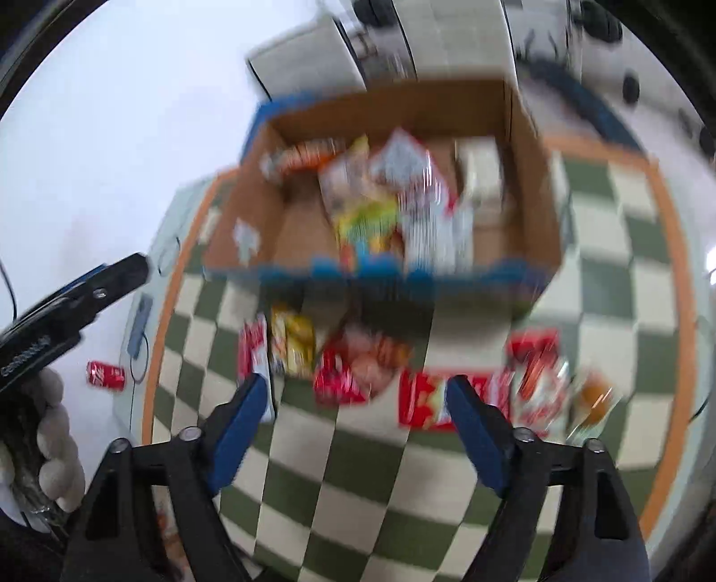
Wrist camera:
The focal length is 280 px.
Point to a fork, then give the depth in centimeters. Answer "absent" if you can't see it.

absent

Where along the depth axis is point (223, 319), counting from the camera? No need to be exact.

41 centimeters

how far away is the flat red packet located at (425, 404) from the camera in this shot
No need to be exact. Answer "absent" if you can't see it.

27 centimeters

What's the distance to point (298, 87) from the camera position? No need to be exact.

87 centimeters

